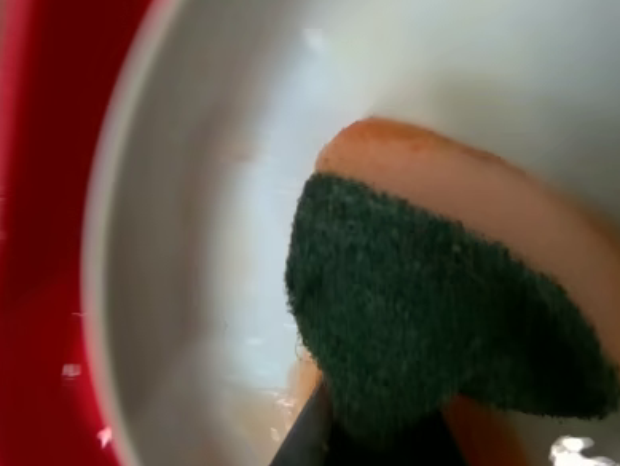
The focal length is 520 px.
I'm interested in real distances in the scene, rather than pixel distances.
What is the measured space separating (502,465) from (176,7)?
106 mm

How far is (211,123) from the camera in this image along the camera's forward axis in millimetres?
91

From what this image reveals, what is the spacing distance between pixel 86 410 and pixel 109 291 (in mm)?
33

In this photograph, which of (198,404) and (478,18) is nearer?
(478,18)

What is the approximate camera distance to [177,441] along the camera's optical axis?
0.11m

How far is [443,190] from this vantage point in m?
0.08

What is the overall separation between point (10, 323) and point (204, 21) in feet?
0.20

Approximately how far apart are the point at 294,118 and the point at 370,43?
0.059 feet

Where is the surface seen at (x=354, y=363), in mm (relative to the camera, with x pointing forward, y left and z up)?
(74, -6, -18)

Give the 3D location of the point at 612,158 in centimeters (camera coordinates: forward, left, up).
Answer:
(8.2, -5.1, 1.3)

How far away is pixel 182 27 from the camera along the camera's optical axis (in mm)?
85

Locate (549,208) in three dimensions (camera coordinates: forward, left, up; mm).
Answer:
(84, -41, 4)

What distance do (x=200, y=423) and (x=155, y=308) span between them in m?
0.03

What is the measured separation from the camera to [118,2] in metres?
0.08

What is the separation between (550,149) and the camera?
0.08m

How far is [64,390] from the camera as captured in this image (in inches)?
4.38

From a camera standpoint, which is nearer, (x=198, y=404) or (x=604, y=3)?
(x=604, y=3)

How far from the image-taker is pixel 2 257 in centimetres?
9.1

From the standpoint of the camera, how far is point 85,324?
0.11m

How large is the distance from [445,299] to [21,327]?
7.6 centimetres

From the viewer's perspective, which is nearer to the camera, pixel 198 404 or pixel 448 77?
pixel 448 77
